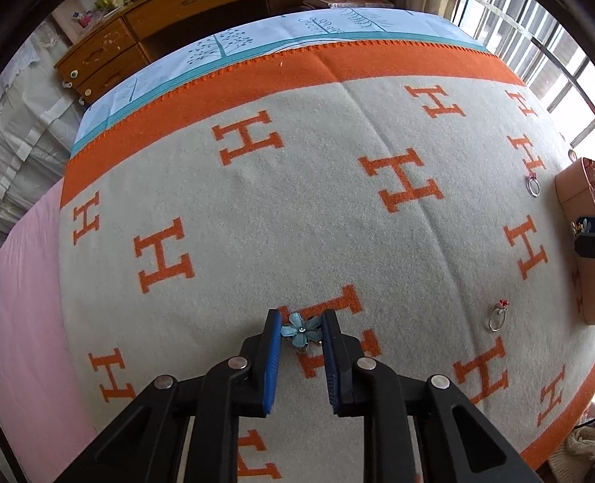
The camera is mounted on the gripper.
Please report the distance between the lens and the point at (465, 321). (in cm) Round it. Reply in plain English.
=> That's 12 cm.
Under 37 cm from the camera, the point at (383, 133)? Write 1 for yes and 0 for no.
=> 1
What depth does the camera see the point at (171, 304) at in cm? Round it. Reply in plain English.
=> Looks like 14 cm.
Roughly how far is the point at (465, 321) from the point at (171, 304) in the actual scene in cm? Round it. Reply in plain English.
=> My estimate is 19 cm.
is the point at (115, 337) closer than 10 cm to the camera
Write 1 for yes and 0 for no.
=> 0
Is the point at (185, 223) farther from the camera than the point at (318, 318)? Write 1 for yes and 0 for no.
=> 1
